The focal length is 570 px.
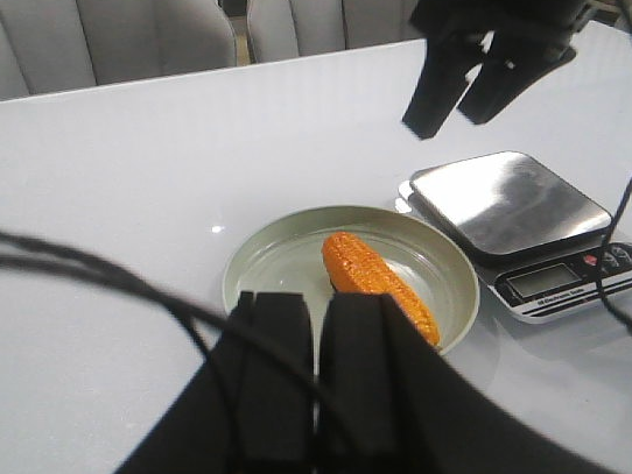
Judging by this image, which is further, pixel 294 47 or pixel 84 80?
pixel 294 47

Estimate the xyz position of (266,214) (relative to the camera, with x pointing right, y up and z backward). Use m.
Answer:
(-0.050, 0.022, -0.571)

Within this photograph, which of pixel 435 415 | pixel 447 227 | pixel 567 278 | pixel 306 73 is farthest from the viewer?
pixel 306 73

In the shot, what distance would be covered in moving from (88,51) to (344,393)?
1.149 meters

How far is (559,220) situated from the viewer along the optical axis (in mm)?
491

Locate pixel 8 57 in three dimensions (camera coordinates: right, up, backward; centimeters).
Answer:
(-53.2, 31.1, -98.1)

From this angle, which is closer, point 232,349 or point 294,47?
point 232,349

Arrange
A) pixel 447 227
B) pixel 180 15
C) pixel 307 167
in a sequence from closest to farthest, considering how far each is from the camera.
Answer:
1. pixel 447 227
2. pixel 307 167
3. pixel 180 15

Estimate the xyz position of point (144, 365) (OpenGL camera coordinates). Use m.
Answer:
(-0.124, -0.092, -0.424)

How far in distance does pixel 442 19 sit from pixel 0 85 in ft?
3.023

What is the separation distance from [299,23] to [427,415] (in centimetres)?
119.8

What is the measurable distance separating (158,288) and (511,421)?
430mm

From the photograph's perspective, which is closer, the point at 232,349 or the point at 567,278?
the point at 232,349

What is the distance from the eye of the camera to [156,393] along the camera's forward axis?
40.4 centimetres

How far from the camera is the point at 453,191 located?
528 mm

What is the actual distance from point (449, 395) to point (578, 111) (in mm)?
766

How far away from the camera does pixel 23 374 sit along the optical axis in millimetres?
420

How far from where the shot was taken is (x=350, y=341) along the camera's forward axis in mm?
100

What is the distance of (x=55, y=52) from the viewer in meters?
1.036

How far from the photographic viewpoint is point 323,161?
656 millimetres

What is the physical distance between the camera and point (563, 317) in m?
0.452

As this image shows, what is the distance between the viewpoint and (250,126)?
2.406 feet
